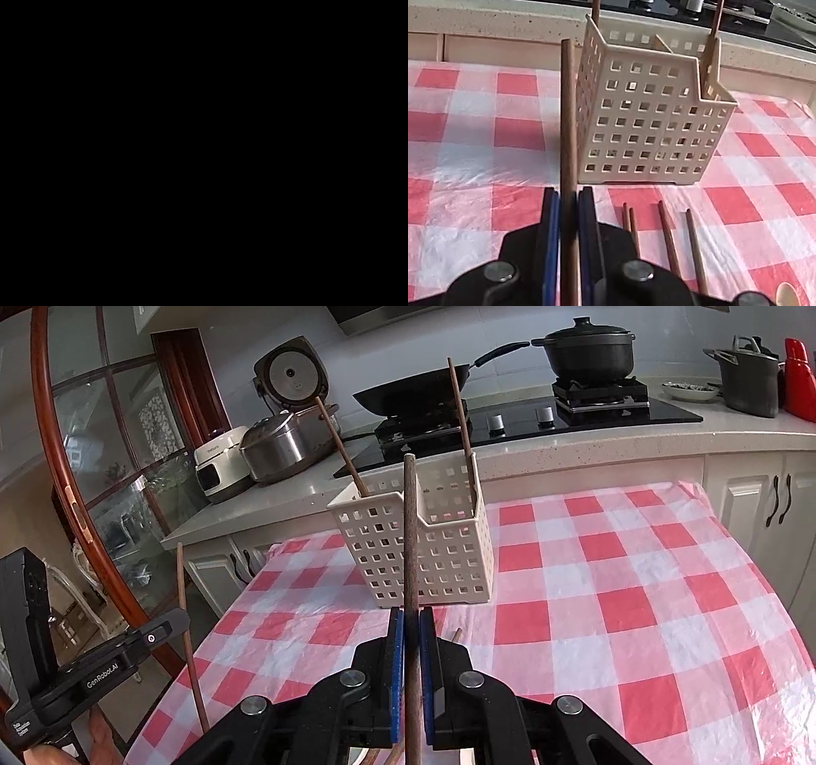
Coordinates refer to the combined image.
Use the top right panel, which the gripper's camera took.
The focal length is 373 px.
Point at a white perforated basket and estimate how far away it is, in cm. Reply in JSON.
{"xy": [649, 128], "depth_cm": 33.3}
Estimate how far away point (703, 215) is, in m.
0.347
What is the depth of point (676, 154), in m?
0.361
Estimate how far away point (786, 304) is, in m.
0.255
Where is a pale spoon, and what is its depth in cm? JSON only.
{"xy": [787, 300], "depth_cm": 25.9}
